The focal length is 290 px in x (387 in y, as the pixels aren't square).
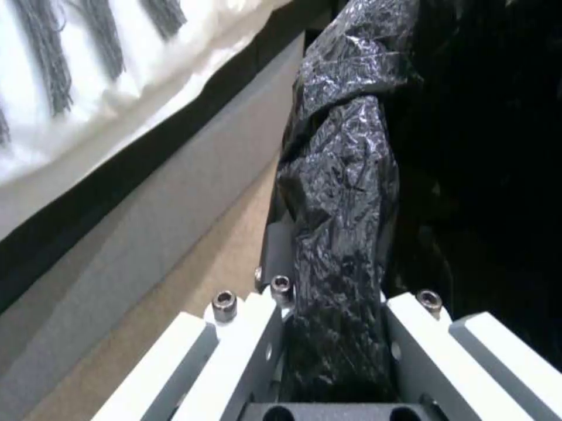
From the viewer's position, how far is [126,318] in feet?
1.633

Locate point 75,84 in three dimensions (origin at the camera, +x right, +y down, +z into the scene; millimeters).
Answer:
(-175, -82, 242)

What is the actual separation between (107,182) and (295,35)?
2.347 feet

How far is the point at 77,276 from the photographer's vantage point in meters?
0.396

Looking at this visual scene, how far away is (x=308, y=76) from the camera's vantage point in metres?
0.132

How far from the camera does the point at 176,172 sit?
492 mm

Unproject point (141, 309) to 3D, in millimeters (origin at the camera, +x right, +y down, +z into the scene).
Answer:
(-250, 130, 511)

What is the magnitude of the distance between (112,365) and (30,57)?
36.7 cm

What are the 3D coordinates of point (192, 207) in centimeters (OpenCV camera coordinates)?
(-17.4, -0.8, 55.9)

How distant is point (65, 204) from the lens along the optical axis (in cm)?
30.5

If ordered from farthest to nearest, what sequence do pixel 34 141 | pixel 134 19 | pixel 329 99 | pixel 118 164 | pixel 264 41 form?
pixel 264 41
pixel 118 164
pixel 134 19
pixel 34 141
pixel 329 99

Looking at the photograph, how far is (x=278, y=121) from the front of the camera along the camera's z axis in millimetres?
817

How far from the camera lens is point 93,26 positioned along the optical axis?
0.247m

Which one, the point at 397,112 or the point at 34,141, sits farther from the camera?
the point at 34,141

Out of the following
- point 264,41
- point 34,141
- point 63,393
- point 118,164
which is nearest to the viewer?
point 34,141

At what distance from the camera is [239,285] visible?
1.802ft

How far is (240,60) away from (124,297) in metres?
0.401

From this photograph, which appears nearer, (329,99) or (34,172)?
(329,99)

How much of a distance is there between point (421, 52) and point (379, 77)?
0.049 m

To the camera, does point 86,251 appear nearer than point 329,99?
No

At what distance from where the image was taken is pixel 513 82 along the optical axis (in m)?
0.163

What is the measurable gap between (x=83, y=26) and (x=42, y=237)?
0.553 ft

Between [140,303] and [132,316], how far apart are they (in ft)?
0.071
